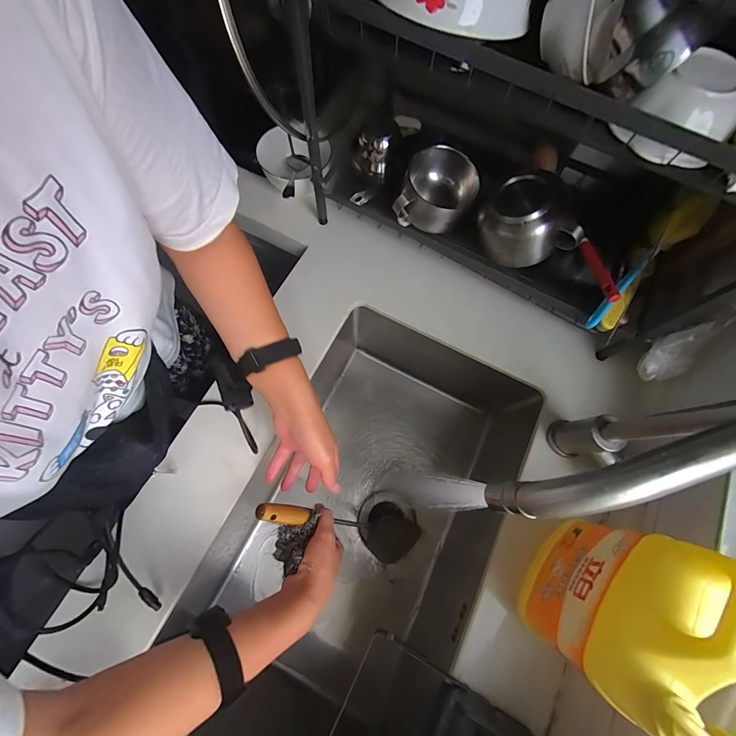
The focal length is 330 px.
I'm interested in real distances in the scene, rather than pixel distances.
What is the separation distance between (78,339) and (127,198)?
0.368ft

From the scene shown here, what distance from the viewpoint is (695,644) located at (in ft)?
0.803

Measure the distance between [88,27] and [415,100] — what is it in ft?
1.910

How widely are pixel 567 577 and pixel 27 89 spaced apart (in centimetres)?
55.3

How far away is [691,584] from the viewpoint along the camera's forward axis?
271 mm

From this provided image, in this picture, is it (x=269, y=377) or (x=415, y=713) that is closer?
(x=269, y=377)

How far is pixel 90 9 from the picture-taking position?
0.159m

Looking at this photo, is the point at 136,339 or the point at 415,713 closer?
the point at 136,339

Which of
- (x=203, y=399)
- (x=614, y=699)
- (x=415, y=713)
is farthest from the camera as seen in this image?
(x=415, y=713)

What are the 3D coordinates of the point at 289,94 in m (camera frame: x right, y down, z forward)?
(-0.144, -0.500, 0.607)

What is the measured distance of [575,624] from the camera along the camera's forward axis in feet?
1.029

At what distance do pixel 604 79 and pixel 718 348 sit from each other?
0.373m

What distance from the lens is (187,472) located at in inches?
18.11

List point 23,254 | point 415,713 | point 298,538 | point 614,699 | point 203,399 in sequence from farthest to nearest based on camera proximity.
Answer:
point 415,713, point 203,399, point 298,538, point 614,699, point 23,254

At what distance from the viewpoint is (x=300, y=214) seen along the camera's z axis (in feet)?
1.964

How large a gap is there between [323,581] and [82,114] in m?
0.445

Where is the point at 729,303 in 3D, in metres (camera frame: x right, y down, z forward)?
(0.400, -0.071, 0.367)

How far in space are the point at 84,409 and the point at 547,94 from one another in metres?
0.485

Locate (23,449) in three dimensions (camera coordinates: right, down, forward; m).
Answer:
(-0.233, 0.055, 0.224)

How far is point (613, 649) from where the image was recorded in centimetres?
27.4

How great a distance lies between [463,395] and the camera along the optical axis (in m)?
0.713

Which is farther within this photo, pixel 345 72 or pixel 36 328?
pixel 345 72

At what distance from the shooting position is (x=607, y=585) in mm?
312
